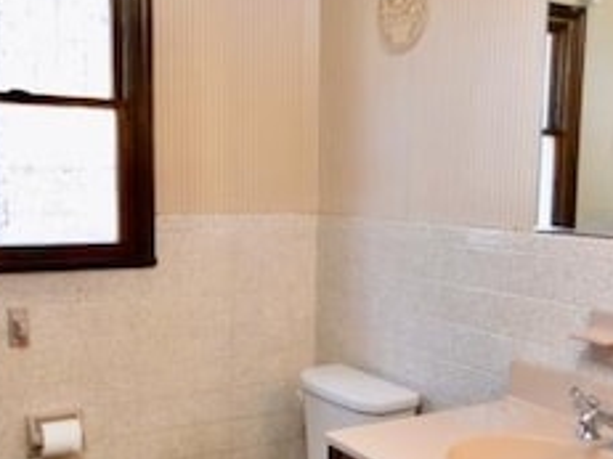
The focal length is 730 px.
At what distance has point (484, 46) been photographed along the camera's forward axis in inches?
76.5

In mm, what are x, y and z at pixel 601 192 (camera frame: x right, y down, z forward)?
(692, -87, 1683)

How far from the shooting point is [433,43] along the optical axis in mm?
2117

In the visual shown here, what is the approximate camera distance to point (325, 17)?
2.63 m

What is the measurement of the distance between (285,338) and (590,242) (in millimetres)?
1313

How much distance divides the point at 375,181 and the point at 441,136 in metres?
0.35

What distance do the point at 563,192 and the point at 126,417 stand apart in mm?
1562

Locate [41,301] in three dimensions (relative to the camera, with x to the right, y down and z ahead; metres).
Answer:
(-0.81, 0.22, 2.28)

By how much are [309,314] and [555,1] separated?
143 cm

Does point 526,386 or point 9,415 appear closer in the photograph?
point 526,386

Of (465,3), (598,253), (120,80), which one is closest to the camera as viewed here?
(598,253)

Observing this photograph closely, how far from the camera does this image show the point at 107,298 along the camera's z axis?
2.38 meters

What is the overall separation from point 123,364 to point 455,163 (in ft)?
4.09

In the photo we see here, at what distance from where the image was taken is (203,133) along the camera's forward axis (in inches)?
98.3

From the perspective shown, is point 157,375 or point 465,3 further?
point 157,375

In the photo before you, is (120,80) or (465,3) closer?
(465,3)

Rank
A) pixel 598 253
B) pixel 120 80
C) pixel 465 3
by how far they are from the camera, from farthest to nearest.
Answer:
pixel 120 80 → pixel 465 3 → pixel 598 253

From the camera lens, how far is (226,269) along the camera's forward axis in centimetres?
257

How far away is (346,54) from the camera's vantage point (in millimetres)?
2508

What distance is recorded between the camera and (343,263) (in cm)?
255

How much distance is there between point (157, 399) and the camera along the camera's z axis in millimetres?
2482

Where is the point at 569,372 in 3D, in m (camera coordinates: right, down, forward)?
(0.63, 0.34, 1.71)

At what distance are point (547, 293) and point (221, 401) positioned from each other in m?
1.29
